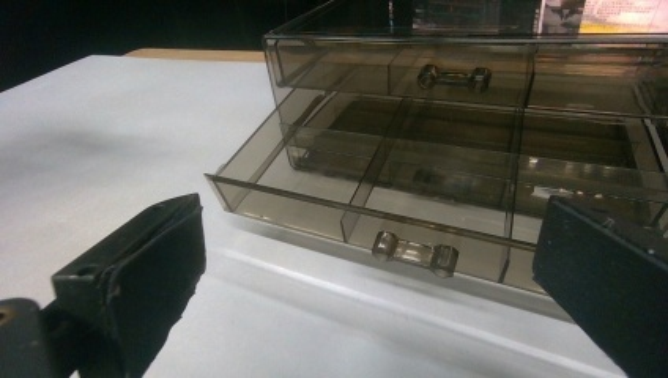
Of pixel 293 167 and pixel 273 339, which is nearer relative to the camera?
pixel 273 339

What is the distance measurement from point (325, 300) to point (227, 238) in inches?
3.25

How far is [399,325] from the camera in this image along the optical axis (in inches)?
6.62

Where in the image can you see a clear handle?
(413, 254)

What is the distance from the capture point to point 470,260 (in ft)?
0.46

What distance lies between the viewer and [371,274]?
19.2 centimetres

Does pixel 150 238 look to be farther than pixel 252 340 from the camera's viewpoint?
No

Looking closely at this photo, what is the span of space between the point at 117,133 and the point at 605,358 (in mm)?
430

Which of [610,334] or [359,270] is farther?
[359,270]

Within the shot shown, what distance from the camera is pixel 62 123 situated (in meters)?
0.40

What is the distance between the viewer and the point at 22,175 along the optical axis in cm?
31.6

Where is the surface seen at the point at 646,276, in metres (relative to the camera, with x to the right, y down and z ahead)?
(0.056, 0.016, 0.061)

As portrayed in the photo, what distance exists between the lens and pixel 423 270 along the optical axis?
19.0 cm

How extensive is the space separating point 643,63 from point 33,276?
350mm

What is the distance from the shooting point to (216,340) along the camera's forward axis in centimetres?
17.2

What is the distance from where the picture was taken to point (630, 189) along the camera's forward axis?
0.570ft

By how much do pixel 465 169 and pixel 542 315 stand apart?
0.09 metres

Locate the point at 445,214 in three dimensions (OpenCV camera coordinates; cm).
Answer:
(7.2, 1.7, 22.0)
